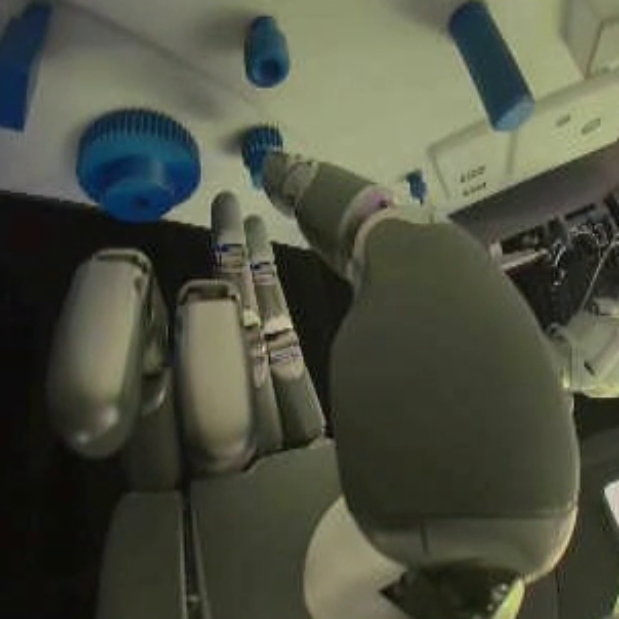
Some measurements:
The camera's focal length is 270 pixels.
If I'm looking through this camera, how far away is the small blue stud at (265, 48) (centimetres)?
Somewhere near 6.4 centimetres.

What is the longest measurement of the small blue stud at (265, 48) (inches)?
About 0.7 inches.

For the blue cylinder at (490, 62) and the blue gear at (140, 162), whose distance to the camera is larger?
I'd go with the blue gear.

